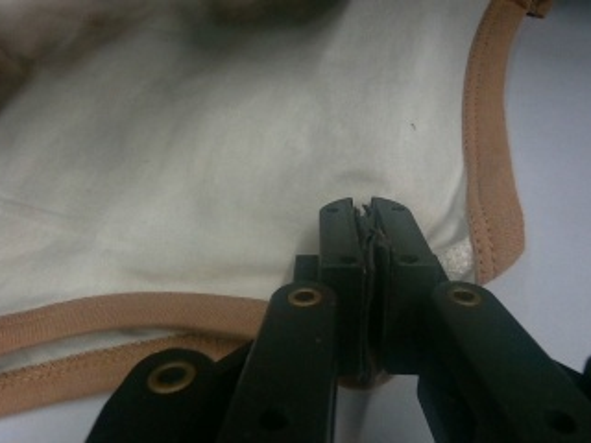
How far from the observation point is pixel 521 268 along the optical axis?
10.1 centimetres

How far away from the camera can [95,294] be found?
10.1 centimetres

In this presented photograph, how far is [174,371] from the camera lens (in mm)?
62

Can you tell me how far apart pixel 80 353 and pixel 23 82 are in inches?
4.25

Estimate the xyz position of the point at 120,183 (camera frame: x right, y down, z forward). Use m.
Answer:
(-0.050, -0.011, 0.117)

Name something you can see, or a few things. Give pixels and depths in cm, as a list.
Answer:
- cream garment [209,167]: 11.5 cm
- tan binding [490,157]: 11.6 cm

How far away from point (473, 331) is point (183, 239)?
71 mm

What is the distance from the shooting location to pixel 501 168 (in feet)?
0.374

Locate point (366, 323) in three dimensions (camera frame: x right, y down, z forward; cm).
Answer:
(1.5, 2.1, 8.3)

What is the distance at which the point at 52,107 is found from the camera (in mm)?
144

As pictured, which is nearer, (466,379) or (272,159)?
(466,379)

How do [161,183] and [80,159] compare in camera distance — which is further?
[80,159]

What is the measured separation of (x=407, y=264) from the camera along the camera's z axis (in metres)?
0.075

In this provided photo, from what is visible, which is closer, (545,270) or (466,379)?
(466,379)

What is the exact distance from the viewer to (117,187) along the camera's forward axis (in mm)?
115

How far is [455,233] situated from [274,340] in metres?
0.055

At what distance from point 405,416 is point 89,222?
0.298 feet

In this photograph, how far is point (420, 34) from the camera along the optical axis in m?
0.140
